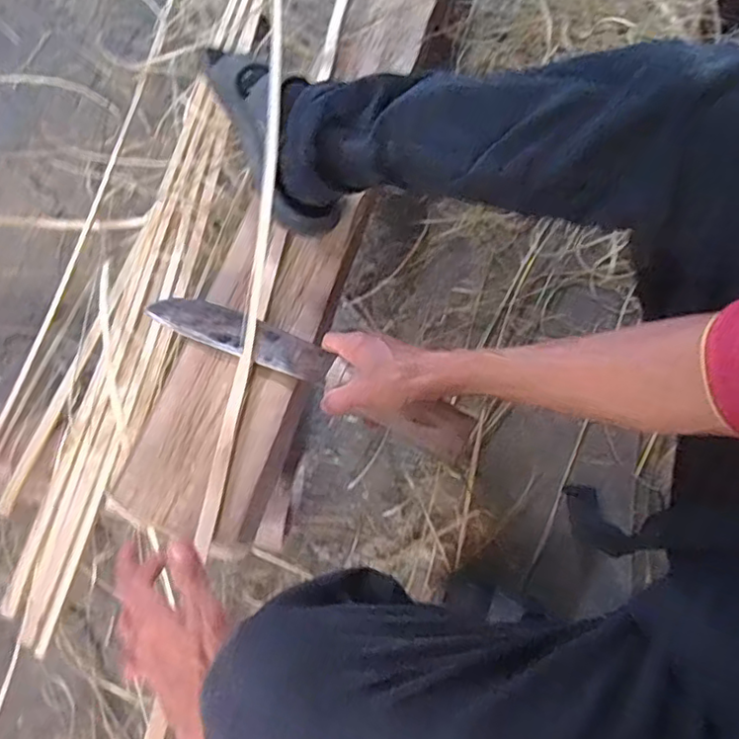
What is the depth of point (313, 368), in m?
0.514
